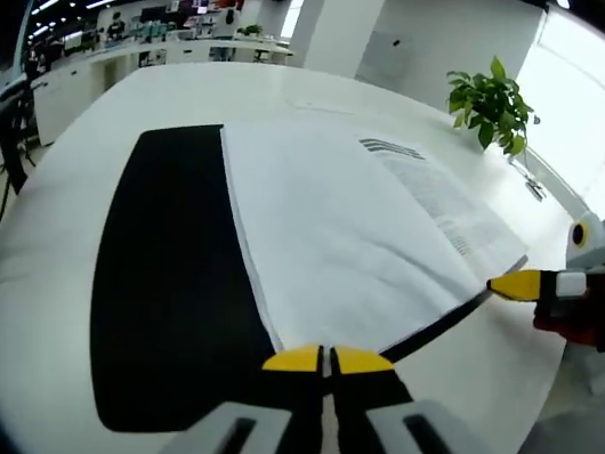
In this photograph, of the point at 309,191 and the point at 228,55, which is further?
the point at 228,55

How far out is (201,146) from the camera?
248 mm

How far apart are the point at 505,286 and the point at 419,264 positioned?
0.283 ft

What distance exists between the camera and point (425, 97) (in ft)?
7.621

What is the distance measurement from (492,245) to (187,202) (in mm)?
325

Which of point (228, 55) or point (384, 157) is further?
point (228, 55)

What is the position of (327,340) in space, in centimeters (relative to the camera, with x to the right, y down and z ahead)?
(1.3, 6.4, 12.4)

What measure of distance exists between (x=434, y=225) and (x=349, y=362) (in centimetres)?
18.5

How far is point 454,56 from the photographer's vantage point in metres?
1.799

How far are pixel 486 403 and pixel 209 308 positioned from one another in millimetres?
205

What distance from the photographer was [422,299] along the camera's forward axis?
15.2 cm

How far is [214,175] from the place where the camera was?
21.4 cm

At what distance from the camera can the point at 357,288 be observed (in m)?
0.153

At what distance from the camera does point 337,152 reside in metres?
0.289

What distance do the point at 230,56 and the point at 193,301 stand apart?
483.2cm

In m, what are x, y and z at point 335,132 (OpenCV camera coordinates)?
(0.046, -0.140, 0.336)

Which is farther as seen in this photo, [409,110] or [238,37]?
[238,37]

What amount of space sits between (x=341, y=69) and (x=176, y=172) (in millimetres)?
3000

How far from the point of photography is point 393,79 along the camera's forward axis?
103.87 inches

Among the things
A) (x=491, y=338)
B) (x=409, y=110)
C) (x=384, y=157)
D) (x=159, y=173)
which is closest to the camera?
(x=491, y=338)

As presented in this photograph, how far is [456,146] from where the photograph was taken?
574mm

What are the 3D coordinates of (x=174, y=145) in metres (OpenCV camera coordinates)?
(-0.151, -0.095, 0.241)

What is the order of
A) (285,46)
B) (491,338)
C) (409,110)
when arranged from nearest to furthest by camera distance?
(491,338) → (409,110) → (285,46)
